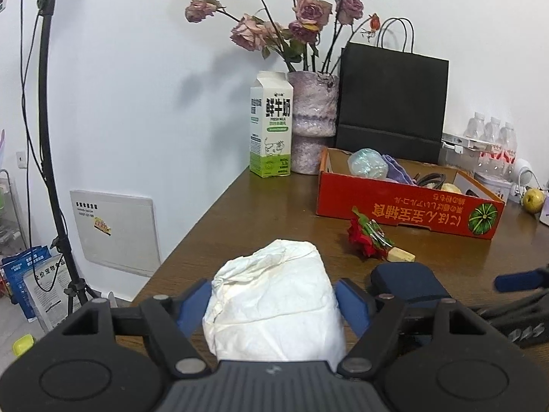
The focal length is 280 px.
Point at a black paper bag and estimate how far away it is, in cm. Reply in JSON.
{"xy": [391, 107], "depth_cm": 57.1}
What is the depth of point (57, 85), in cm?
76.2
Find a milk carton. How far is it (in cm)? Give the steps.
Location: (271, 131)
Opposite edges: (250, 123), (291, 124)
Size in the image = √((291 − 250)² + (124 − 123)²) = 41 px
True size ≈ 9.0 cm
Depth = focal length × true size ÷ size in the image = 280 × 9.0 ÷ 41 = 61.5 cm
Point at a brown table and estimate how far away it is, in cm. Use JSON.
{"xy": [261, 223], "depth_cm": 41.0}
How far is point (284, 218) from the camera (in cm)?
42.6
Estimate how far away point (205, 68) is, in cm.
69.9
